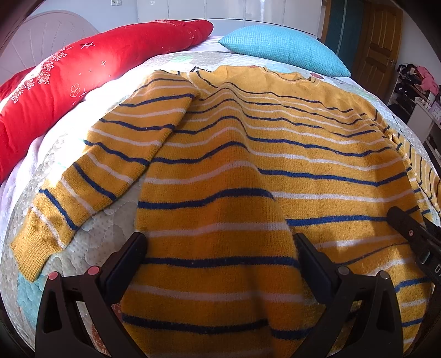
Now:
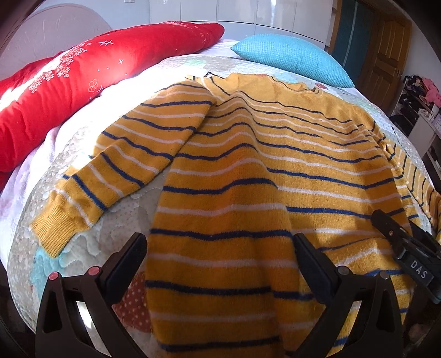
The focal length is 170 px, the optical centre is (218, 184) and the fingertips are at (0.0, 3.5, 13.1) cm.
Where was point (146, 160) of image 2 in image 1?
[120, 167]
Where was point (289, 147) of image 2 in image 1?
[288, 142]
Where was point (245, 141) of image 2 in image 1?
[234, 139]
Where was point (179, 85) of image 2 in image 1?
[160, 80]
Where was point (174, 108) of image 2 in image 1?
[152, 105]
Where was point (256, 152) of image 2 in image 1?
[247, 152]
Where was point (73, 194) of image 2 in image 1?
[46, 211]
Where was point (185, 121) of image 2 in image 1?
[164, 119]
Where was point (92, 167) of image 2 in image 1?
[62, 179]
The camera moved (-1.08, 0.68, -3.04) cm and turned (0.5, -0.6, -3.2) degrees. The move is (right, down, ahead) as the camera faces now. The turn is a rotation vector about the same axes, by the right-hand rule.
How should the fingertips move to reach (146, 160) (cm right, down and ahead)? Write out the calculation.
In image 1: (120, 167)
Lens distortion: too large to triangulate
Estimated depth ≈ 16.8 cm
Right of the camera ≈ -7.7 cm
Down from the camera ≈ -2.6 cm
From the fingertips = (right, down, depth) − fingertips = (-7.7, -2.6, 16.8) − (0.0, 3.5, 13.1) = (-7.7, -6.1, 3.7) cm
Is that point where the fingertips would close? no
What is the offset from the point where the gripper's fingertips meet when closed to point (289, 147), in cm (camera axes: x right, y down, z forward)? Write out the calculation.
In image 1: (288, 142)
Lens distortion: small
Without the rotation = (288, 142) rotated by (-0.5, 0.6, 3.2) degrees = (292, 147)
Parallax in x = 292 − 289 = 3 px, too small to triangulate
Estimated depth ≈ 18.4 cm
Right of the camera ≈ 8.3 cm
Down from the camera ≈ -4.3 cm
From the fingertips = (right, down, depth) − fingertips = (8.3, -4.3, 18.4) − (0.0, 3.5, 13.1) = (8.3, -7.8, 5.3) cm
Is that point where the fingertips would close? no
